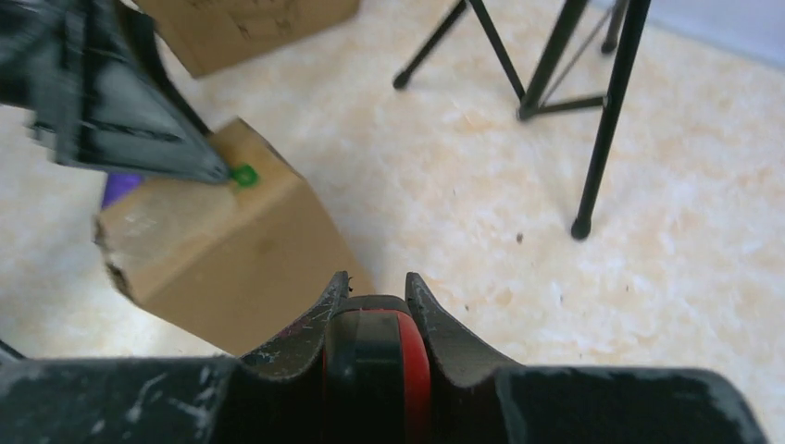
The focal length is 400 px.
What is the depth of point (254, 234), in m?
0.24
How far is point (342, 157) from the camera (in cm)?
46.8
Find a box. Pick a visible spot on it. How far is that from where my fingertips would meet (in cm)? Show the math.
Where the fingertips would meet: pixel (382, 280), depth ~ 14.9 cm
Box: pixel (224, 253), depth ~ 23.9 cm
Forward = object depth - fingertip depth = 23.9 - 14.9 = 9.0 cm
Right of the fingertips ~ -9.7 cm
Down from the fingertips ~ -0.3 cm
Total distance = sqrt(forward**2 + right**2 + down**2) = sqrt(9.0**2 + (-9.7)**2 + (-0.3)**2) = 13.2 cm
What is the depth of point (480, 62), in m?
0.51
